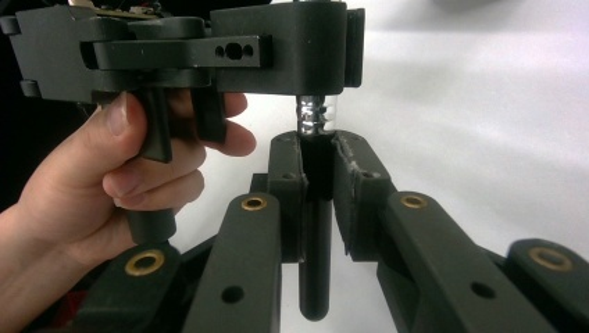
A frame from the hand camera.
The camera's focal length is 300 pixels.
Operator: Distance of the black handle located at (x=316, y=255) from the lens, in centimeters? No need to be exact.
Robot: Around 10 cm
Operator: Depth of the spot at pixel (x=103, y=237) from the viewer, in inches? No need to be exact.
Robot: Around 7 in
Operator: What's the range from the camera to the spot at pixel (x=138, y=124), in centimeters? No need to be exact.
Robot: Around 12 cm
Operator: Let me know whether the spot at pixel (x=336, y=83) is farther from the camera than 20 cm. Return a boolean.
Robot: False
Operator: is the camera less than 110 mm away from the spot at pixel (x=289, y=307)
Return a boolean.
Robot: False
